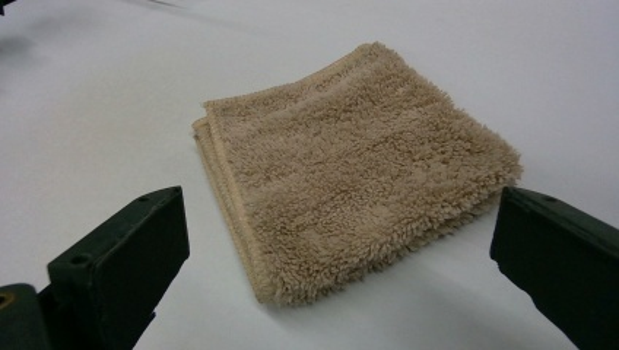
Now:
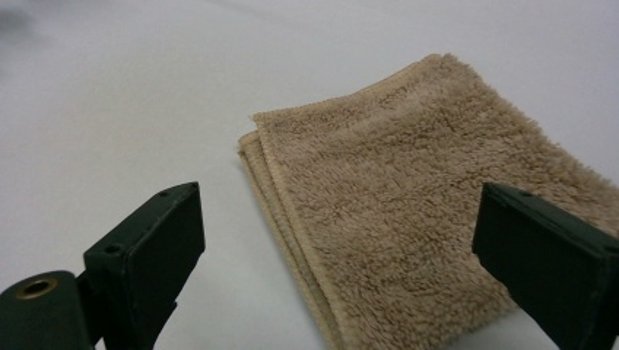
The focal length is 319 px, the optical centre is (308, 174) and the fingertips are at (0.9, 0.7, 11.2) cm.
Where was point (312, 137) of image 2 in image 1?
[254, 119]
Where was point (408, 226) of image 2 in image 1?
[323, 182]
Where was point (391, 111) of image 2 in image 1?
[324, 93]
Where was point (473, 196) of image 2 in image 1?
[385, 156]
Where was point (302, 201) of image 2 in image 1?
[238, 169]
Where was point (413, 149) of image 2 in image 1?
[339, 122]
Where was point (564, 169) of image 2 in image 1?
[462, 128]
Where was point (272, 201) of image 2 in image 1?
[216, 173]
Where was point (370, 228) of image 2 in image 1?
[292, 185]
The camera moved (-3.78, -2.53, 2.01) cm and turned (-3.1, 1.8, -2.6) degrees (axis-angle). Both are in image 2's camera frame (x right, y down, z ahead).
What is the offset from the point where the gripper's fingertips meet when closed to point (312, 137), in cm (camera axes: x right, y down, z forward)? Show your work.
In image 1: (254, 119)
Lens distortion: small
With the camera's turn undone = (254, 119) rotated by (3.1, -1.8, 2.6) degrees = (246, 98)
Parallax in x = 246 - 312 = -66 px
Pixels from centre = 246 - 308 = -62 px
Depth = (focal length × move right - pixels from centre × move ahead) / parallax = (319 × (-3.78) - (-62) × 2.01) / (-66) = (-1205.82 - (-124.62)) / (-66) = -1081.2 / (-66) = 16.4 cm
Right of the camera = (x - centre x) × depth / focal length = (312 - 308) × 16.4 / 319 = 0.2 cm
Down from the camera = (y - centre y) × depth / focal length = (137 - 174) × 16.4 / 319 = -1.9 cm
Offset = (right, down, depth) - fingertips = (0.2, -1.9, 16.4) - (0.9, 0.7, 11.2) = (-0.7, -2.6, 5.2) cm
Between the fingers? no
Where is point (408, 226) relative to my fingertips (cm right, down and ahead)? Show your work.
In image 1: (323, 182)
Lens distortion: small
With the camera's turn undone = (323, 182) rotated by (3.1, -1.8, 2.6) degrees = (313, 165)
Parallax in x = 313 - 408 = -95 px
Pixels from centre = 313 - 308 = 5 px
Depth = (focal length × move right - pixels from centre × move ahead) / parallax = (319 × (-3.78) - 5 × 2.01) / (-95) = (-1205.82 - 10.05) / (-95) = -1215.87 / (-95) = 12.8 cm
Right of the camera = (x - centre x) × depth / focal length = (408 - 308) × 12.8 / 319 = 4.0 cm
Down from the camera = (y - centre y) × depth / focal length = (226 - 174) × 12.8 / 319 = 2.1 cm
Offset = (right, down, depth) - fingertips = (4.0, 2.1, 12.8) - (0.9, 0.7, 11.2) = (3.1, 1.4, 1.6) cm
Between the fingers? no
